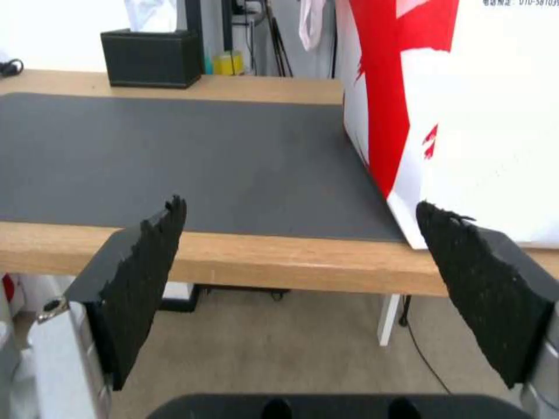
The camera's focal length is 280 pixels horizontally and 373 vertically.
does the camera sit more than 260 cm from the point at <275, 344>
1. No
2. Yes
1
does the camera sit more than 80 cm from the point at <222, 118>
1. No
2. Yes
1
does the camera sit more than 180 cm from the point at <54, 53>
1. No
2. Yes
1
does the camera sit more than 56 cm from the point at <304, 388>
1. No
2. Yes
2
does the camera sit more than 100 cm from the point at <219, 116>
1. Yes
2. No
2
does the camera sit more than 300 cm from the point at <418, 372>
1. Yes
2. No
2
